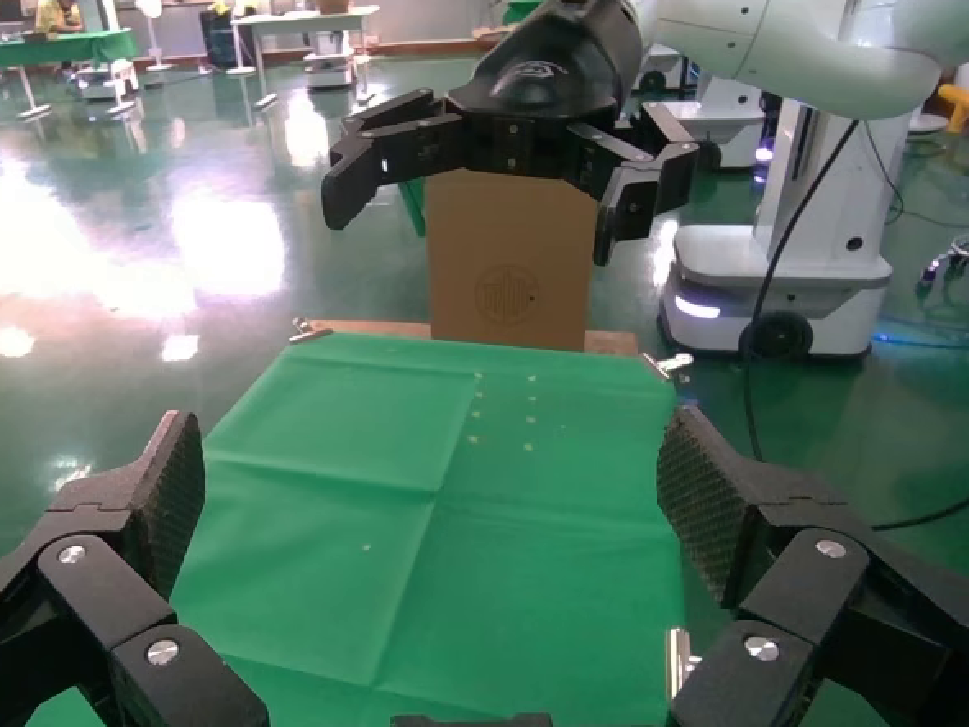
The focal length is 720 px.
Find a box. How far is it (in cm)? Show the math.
Location: (510, 225)
Opposite edges: (429, 253), (592, 267)
Span in the image = √((592 - 429)² + (267 - 253)²) = 164 px
Physical span ≈ 36.4 cm
Distance from the camera = focal length · physical span / span in the image = 720 · 36.4 / 164 = 159.8 cm
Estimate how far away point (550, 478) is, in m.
0.835
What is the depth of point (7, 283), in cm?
308.3
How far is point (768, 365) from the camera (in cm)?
216.1
